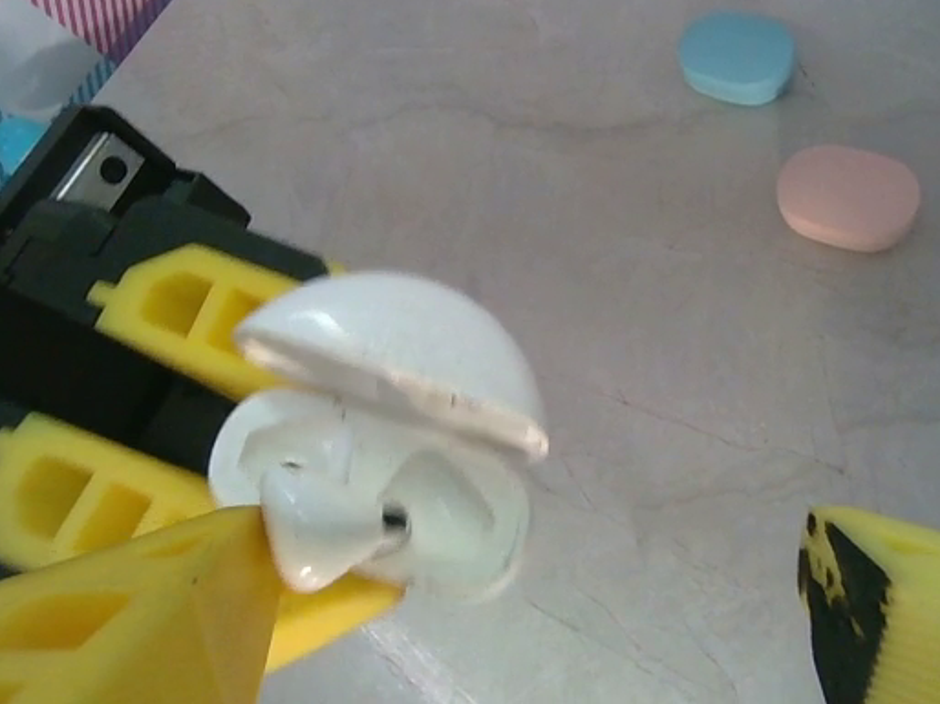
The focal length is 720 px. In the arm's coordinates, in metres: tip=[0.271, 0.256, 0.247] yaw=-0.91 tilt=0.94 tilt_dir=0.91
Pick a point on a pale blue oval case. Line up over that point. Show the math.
Pale blue oval case: pixel (734, 53)
Going straight down, the gripper lands at: (726, 591)
Offset right in the image ≈ 0.035 m
Offset up in the image ≈ 0.246 m
Image right, in the arm's axes = (cos(yaw), sin(yaw)) = (cos(-0.91), sin(-0.91)) = (0.614, -0.790)
Image up, in the arm's axes = (-sin(yaw), cos(yaw)) = (0.790, 0.614)
Move = offset right · image right + offset up · image up = 0.035 · (0.614, -0.790) + 0.246 · (0.790, 0.614) = (0.216, 0.123) m
New position = tip + move = (0.271, 0.256) + (0.216, 0.123) = (0.487, 0.379) m
Distance to move = √(0.216² + 0.123²) = 0.249 m
Lined up to begin with (within 0.02 m)? 0.249 ≥ 0.02, so no
